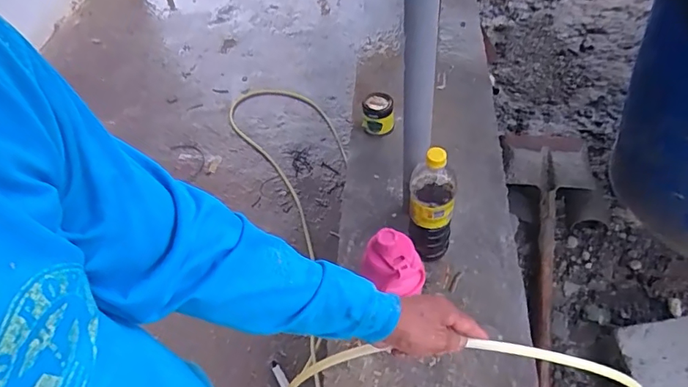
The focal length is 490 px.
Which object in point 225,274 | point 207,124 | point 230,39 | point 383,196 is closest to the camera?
point 225,274

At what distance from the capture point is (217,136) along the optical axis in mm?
1910

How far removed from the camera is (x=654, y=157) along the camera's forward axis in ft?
3.88

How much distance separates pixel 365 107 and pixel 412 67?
0.38 metres

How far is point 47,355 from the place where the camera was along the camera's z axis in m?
0.23

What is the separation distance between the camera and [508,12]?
1.99 m

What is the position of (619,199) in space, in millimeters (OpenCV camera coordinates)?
(722, 16, 1295)

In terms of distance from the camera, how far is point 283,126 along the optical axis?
6.255ft

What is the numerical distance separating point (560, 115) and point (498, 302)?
2.992 feet

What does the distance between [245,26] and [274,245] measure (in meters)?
2.17

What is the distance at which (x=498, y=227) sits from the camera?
100.1cm

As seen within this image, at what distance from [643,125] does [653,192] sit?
196 mm

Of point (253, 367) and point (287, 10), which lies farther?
point (287, 10)

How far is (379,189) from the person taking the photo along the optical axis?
1.08 meters

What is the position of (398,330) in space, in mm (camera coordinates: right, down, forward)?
(56, 140, 503)

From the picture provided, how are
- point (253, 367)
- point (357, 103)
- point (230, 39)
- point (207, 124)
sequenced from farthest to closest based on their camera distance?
point (230, 39), point (207, 124), point (253, 367), point (357, 103)

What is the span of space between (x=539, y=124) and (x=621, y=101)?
24.5 cm

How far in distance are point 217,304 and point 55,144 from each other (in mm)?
205

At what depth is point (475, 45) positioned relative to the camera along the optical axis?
4.388 ft

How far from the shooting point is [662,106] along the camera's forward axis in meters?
1.13

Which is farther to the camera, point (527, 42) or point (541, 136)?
point (527, 42)

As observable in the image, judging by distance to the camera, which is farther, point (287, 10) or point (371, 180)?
point (287, 10)

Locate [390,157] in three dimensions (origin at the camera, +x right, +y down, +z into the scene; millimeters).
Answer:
(105, -81, 1105)
